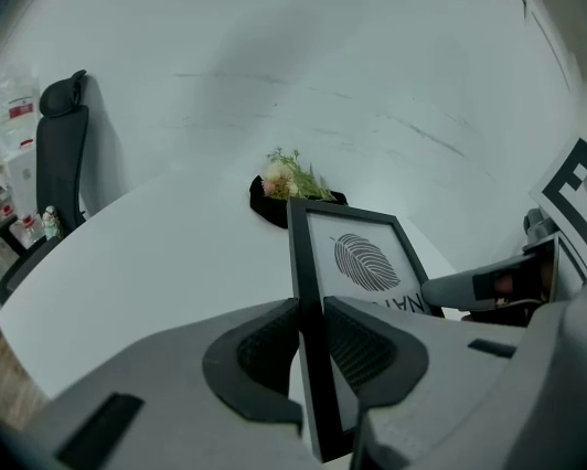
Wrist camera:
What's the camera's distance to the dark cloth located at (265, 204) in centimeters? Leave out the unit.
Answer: 37.6
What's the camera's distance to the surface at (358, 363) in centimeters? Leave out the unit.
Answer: 7.6
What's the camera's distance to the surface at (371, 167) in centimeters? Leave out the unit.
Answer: 46.7
